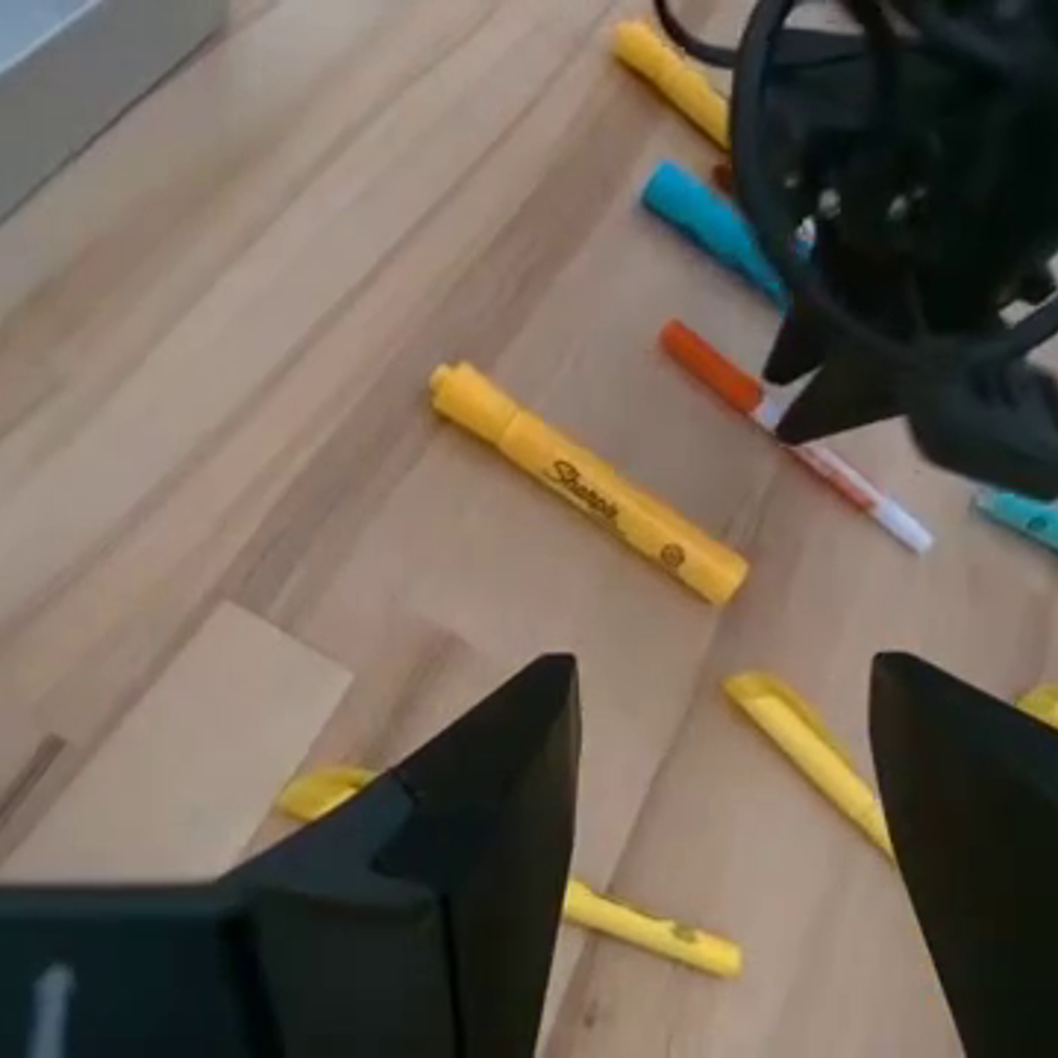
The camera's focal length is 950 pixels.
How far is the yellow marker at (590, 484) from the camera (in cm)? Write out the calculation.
True size: about 12.1 cm
Edge pixels: (433, 373), (735, 586)
Apparent size = sqrt((735 - 433)^2 + (586 - 373)^2) = 370 px
Depth = focal length * true size / apparent size = 950 * 12.1 / 370 = 31.1 cm
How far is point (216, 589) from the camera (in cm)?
26.0
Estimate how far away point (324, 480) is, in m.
0.286
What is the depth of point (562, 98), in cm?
40.5
